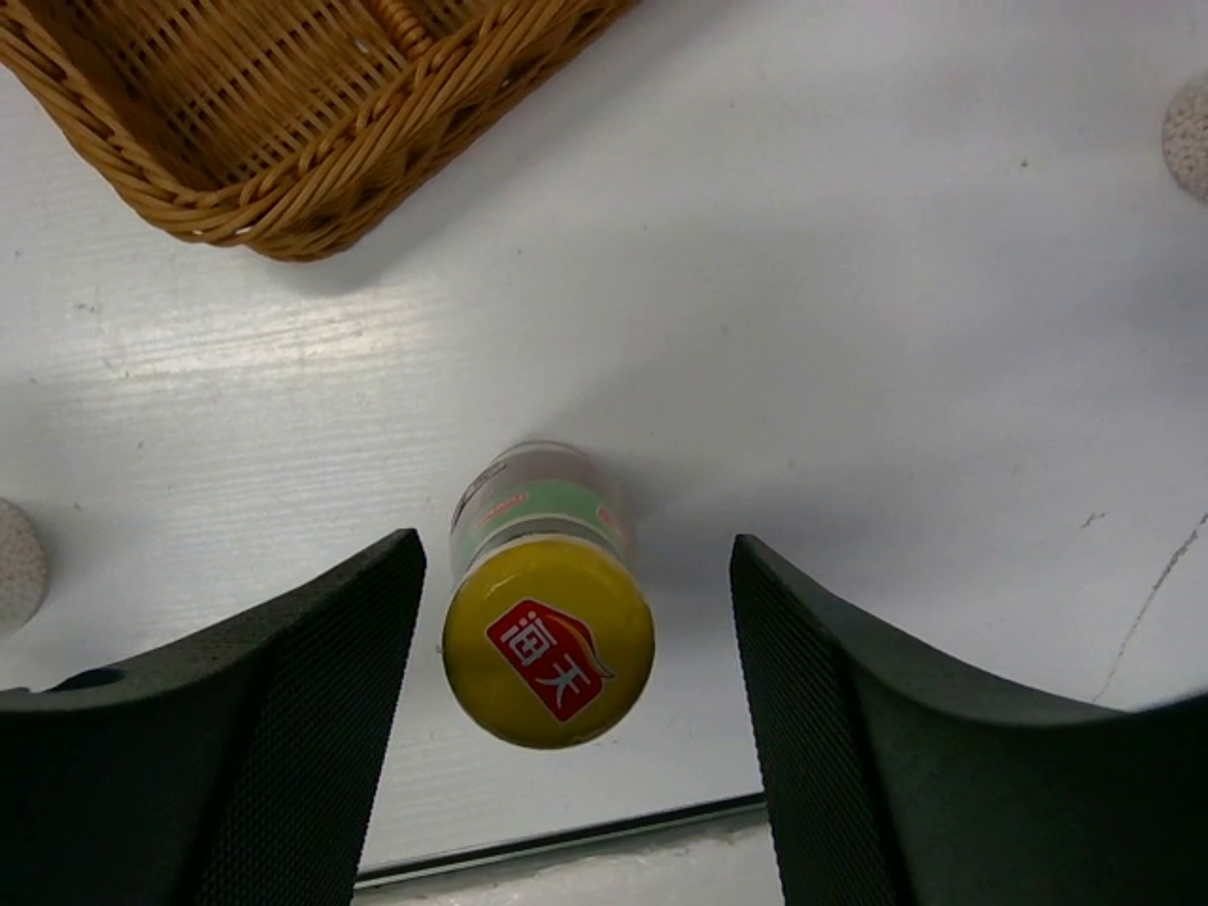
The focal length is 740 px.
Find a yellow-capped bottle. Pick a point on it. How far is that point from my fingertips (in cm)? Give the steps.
Where the fingertips would meet: pixel (571, 545), depth ≈ 14.9 cm
Yellow-capped bottle: pixel (548, 623), depth ≈ 11.4 cm
Forward = object depth - fingertip depth = 11.4 - 14.9 = -3.5 cm
Right of the fingertips ≈ -0.2 cm
Down from the fingertips ≈ 0.8 cm
Total distance = √(forward² + right² + down²) = √((-3.5)² + (-0.2)² + 0.8²) = 3.6 cm
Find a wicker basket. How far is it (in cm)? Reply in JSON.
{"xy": [270, 127], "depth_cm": 27.7}
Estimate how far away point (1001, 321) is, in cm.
31.3
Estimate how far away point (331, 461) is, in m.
0.293
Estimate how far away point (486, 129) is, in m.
0.289
